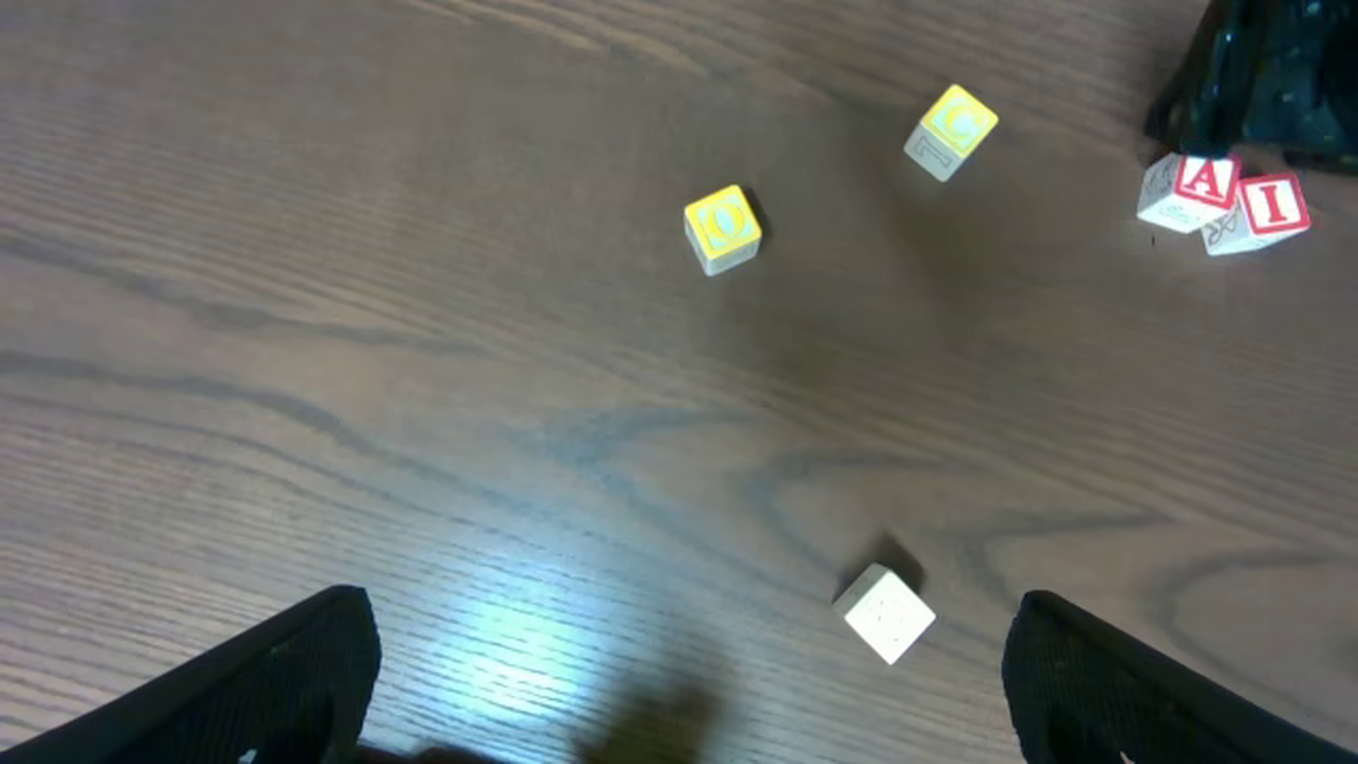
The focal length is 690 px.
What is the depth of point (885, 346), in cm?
35.8
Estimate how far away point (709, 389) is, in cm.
35.5
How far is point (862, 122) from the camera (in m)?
0.377
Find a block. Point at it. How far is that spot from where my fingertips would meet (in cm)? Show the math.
Where the fingertips would meet: at (678, 626), depth ≈ 9.5 cm
Block: at (879, 605), depth ≈ 31.1 cm
Ahead = object depth − fingertip depth = 31.1 − 9.5 = 21.6 cm
Right of the fingertips ≈ 8.9 cm
Down from the fingertips ≈ 6.7 cm
Straight-line distance = √(ahead² + right² + down²) = √(21.6² + 8.9² + 6.7²) = 24.3 cm
